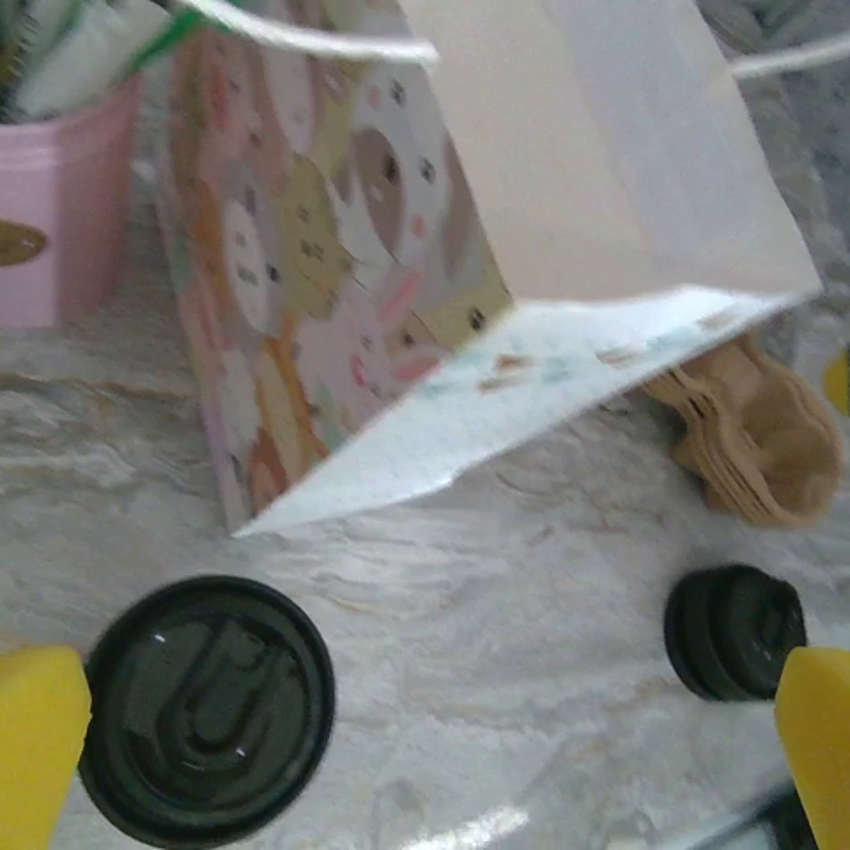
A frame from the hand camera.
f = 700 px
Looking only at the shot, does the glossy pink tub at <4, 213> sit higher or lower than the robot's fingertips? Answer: higher
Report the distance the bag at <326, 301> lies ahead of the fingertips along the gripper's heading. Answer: 13.8 centimeters
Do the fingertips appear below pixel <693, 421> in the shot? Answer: yes
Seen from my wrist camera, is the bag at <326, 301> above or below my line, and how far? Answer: 1.5 centimeters up
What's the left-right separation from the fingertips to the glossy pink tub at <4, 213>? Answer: 16.3 centimeters left
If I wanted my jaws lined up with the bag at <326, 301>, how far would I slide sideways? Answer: 3.2 centimeters left
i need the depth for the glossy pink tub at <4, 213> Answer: 26.3 centimeters
